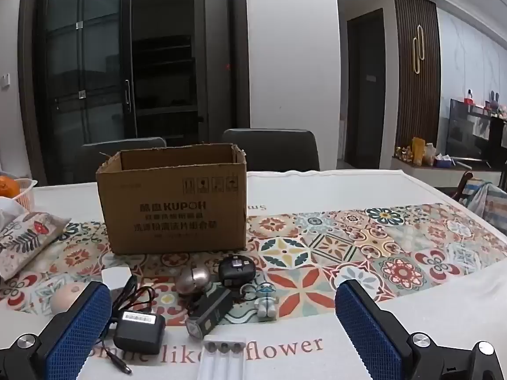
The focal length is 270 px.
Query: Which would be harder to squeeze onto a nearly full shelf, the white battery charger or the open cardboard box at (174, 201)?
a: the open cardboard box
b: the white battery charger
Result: a
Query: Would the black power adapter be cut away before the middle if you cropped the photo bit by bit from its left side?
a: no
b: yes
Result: b
